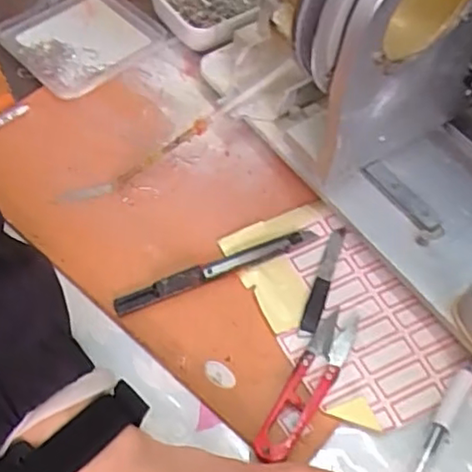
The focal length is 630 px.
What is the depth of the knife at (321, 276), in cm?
39.2
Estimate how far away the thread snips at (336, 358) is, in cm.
35.3
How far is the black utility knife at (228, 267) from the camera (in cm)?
39.5
